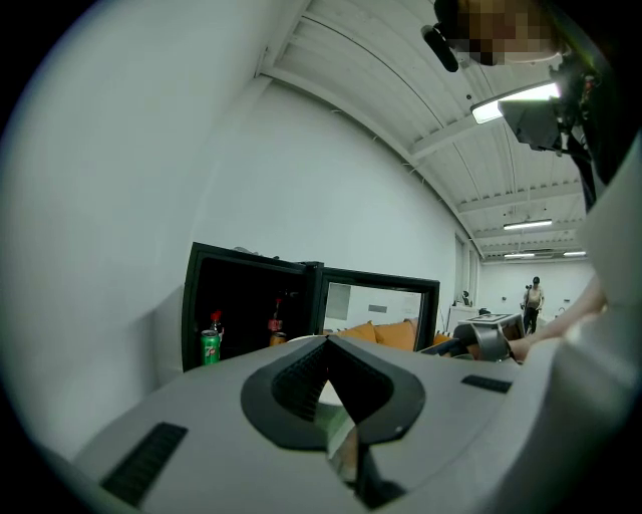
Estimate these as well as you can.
Tell me the distance from the viewpoint to the green can at (212, 346). (Unit: centimetres) Roughly is fine.
The camera is 36 cm from the green can at (212, 346).
Looking at this photo, what's the depth of point (366, 199)? (Unit: centimetres) Roughly is fine.
The camera is 135 cm from point (366, 199).
Which one's nearer, point (352, 163) or point (209, 353)?
It looks like point (209, 353) is nearer.
Give me the range from the camera to point (247, 231). (Unit: centimetres) Roughly is fine.
90 cm or so.
Of point (368, 158) and point (305, 225), which has the smaller depth?
Point (305, 225) is the nearer one.
Checking: how far is point (237, 347) from my camera right now? (Unit: centimetres) Roughly is fine.
Looks like 51 cm.
How far off is point (366, 199) from the green can at (212, 346)? (Unit: centimetres) Roughly is fine.
About 149 cm apart.
